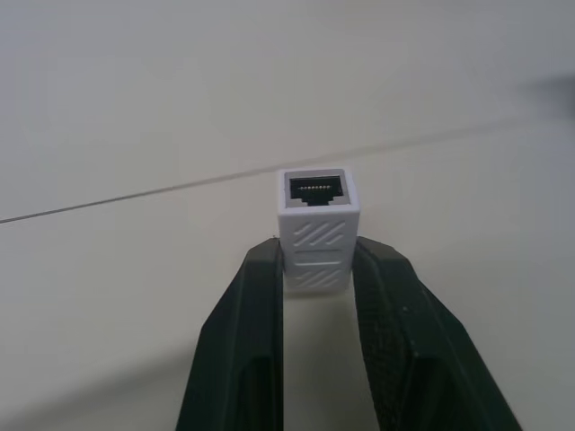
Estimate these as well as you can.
Looking through the camera, the white coupler seen at 316,235 is about 0.090 metres away.
In camera coordinates, the spot at 225,315 has a depth of 0.067 metres.
The camera sees the spot at 407,285 at a depth of 0.069 metres.
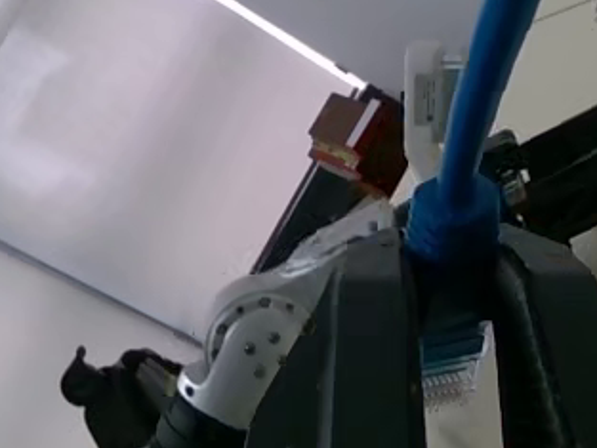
Looking through the camera, the spot at 226,363 is about 0.328 metres away.
In camera coordinates, the spot at 475,100 has a depth of 0.077 metres.
The camera sees the spot at 452,145 at a depth of 0.082 metres.
